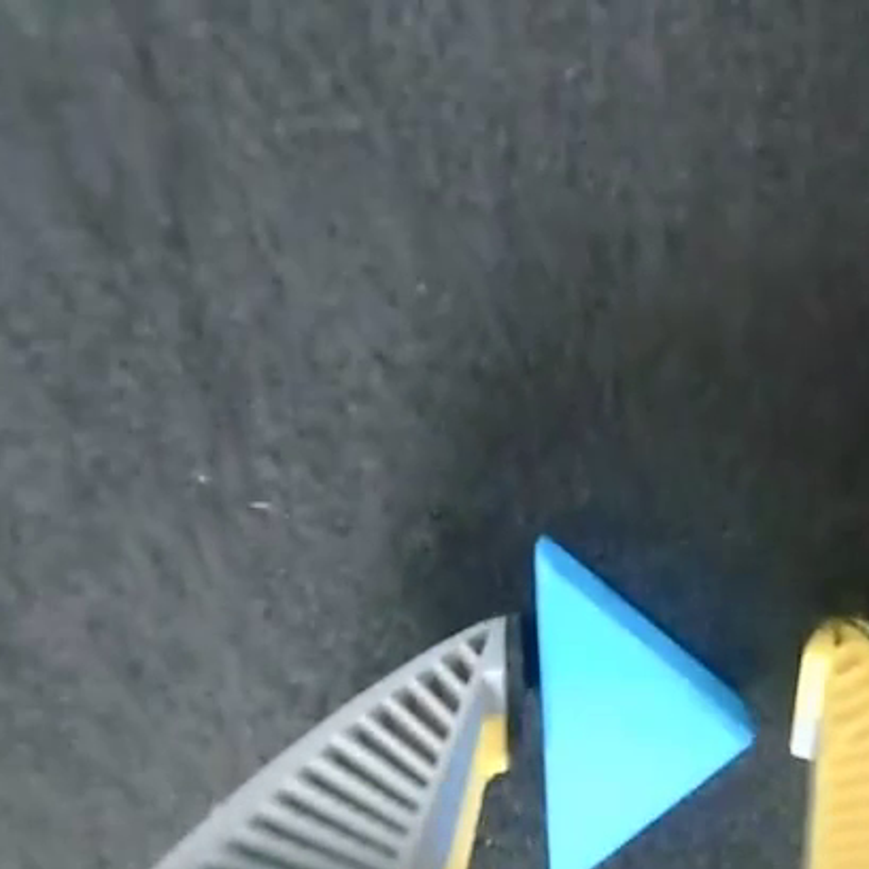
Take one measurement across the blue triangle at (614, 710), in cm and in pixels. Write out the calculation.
Physical span ≈ 2.4 cm
Edge pixels: (541, 714), (743, 704)
Apparent span = √((743 - 541)² + (714 - 704)²) = 202 px
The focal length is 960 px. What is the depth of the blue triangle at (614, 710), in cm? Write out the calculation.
Depth = focal length × physical span / apparent span = 960 × 2.4 / 202 = 11.4 cm
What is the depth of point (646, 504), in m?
0.105
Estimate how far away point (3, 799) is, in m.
0.120
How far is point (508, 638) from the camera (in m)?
0.111
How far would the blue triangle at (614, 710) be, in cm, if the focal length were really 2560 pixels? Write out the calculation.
Depth = focal length × physical span / apparent span = 2560 × 2.4 / 202 = 30.4 cm
